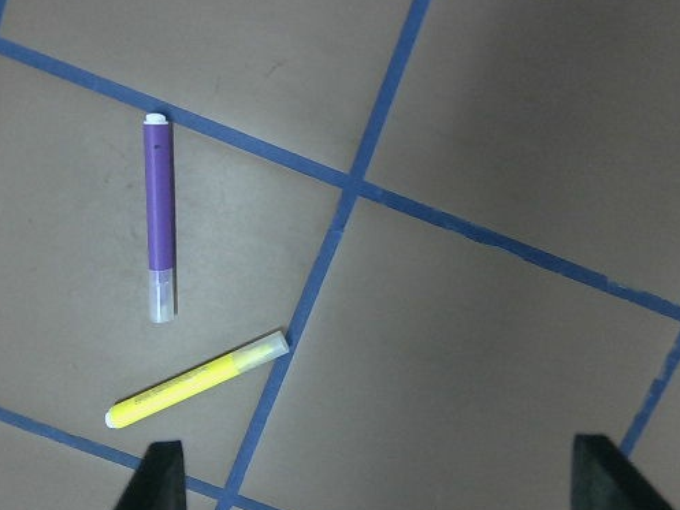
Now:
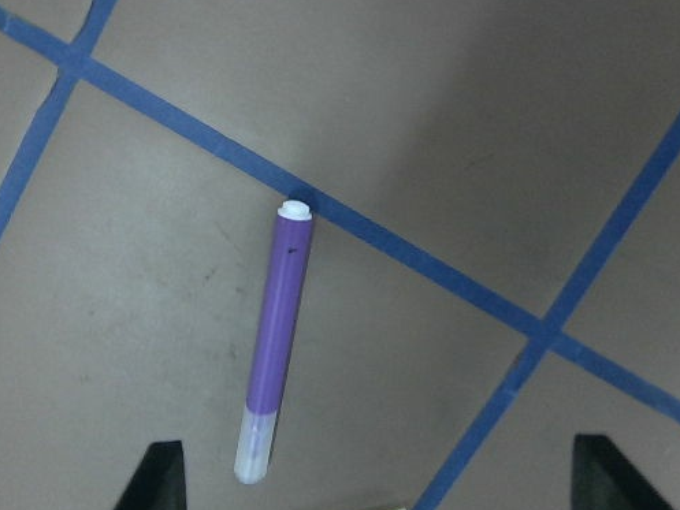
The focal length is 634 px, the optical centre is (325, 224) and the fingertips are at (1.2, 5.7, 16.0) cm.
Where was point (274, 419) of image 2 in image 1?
[171, 274]
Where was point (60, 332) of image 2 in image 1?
[11, 238]
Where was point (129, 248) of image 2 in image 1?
[48, 168]
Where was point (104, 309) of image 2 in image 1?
[38, 216]
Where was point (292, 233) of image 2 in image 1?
[154, 134]
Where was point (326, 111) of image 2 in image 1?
[166, 48]
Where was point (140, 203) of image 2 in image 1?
[50, 133]
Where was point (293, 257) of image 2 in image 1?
[159, 151]
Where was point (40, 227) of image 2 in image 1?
out of view
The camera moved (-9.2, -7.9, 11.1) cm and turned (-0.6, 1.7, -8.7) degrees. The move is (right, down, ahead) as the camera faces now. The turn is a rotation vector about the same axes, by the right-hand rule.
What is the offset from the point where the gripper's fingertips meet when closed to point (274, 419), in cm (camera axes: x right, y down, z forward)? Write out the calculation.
In image 1: (171, 274)
Lens distortion: small
Corrected for the turn = (171, 274) rotated by (0.6, -1.7, 8.7) degrees = (146, 242)
Parallax in y = 242 - 419 = -177 px
Pixels from centre = 242 - 224 = 18 px
Depth = (focal length * move down - pixels from centre * move ahead) / parallax = (634 * (-7.9) - 18 * 11.1) / (-177) = (-5008.6 - 199.8) / (-177) = -5208.4 / (-177) = 29.4 cm
Right of the camera = (x - centre x) * depth / focal length = (274 - 325) * 29.4 / 634 = -2.4 cm
Down from the camera = (y - centre y) * depth / focal length = (419 - 224) * 29.4 / 634 = 9.0 cm
From the fingertips = (right, down, depth) - fingertips = (-2.4, 9.0, 29.4) - (1.2, 5.7, 16.0) = (-3.6, 3.3, 13.4) cm
Between the fingers? no
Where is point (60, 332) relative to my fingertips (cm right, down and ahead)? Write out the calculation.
In image 1: (11, 238)
Lens distortion: small
Corrected for the turn = (11, 238) rotated by (0.6, -1.7, 8.7) degrees = (-11, 182)
Parallax in y = 182 - 332 = -150 px
Pixels from centre = 182 - 224 = -42 px
Depth = (focal length * move down - pixels from centre * move ahead) / parallax = (634 * (-7.9) - (-42) * 11.1) / (-150) = (-5008.6 - (-466.2)) / (-150) = -4542.4 / (-150) = 30.3 cm
Right of the camera = (x - centre x) * depth / focal length = (60 - 325) * 30.3 / 634 = -12.7 cm
Down from the camera = (y - centre y) * depth / focal length = (332 - 224) * 30.3 / 634 = 5.2 cm
From the fingertips = (right, down, depth) - fingertips = (-12.7, 5.2, 30.3) - (1.2, 5.7, 16.0) = (-13.9, -0.5, 14.3) cm
Between the fingers? no
